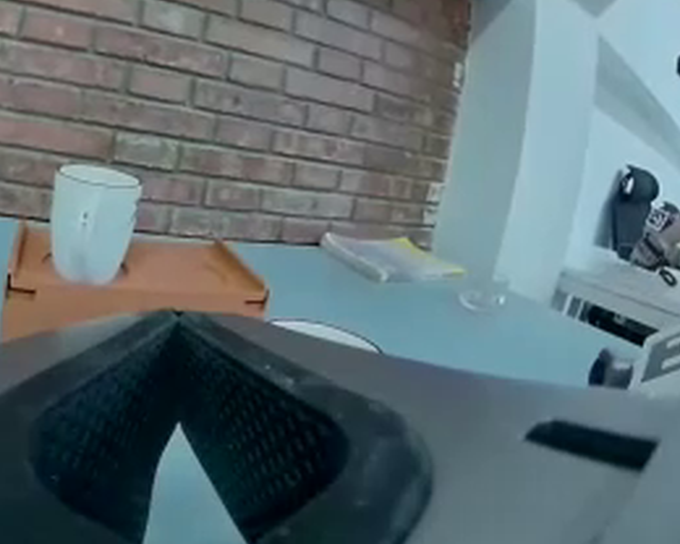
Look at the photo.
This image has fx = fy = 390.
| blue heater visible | no |
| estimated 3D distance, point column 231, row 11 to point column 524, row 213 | 0.816m |
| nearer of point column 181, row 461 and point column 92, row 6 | point column 181, row 461 |
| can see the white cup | yes |
